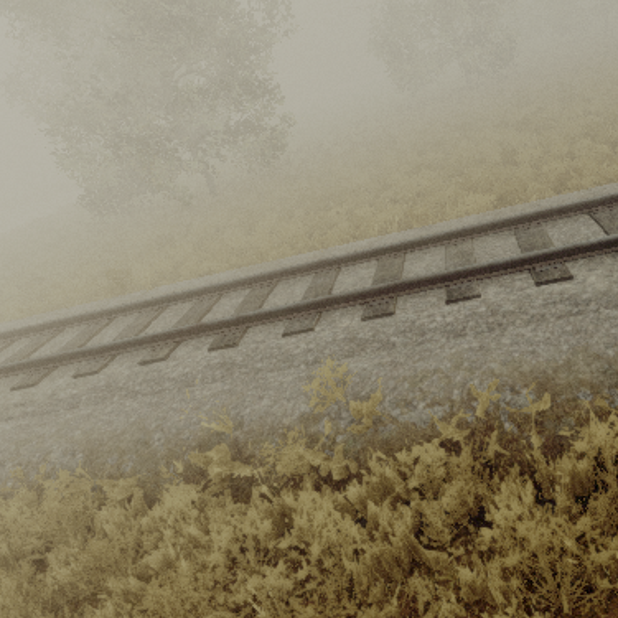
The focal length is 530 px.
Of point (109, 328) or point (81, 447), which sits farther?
point (109, 328)

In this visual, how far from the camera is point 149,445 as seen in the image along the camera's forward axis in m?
6.26

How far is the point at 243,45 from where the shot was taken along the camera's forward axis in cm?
1832

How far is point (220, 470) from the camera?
16.3ft

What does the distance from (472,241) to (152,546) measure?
5.56 metres

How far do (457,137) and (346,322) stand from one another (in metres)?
12.6

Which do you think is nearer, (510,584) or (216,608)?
(510,584)

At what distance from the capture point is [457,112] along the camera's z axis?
2386 cm

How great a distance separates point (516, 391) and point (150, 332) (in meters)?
6.01

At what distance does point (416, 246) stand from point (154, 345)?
13.6 feet

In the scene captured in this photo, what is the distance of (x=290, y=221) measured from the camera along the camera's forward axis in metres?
13.8

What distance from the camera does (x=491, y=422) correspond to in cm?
477

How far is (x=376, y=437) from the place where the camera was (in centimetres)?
518

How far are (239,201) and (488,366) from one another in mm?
14892

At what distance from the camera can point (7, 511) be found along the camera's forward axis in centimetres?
627

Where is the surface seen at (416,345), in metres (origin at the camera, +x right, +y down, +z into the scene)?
(1.25, 0.40, 5.99)

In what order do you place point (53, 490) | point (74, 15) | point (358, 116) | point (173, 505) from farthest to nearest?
point (358, 116) → point (74, 15) → point (53, 490) → point (173, 505)

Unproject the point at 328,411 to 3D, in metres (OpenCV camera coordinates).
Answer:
(0.24, 1.04, 5.58)

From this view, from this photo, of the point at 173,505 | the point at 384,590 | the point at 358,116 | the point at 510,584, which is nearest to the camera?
the point at 510,584

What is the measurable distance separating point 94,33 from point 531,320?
61.5 ft

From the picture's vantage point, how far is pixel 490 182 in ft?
36.0

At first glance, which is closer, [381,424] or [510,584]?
[510,584]
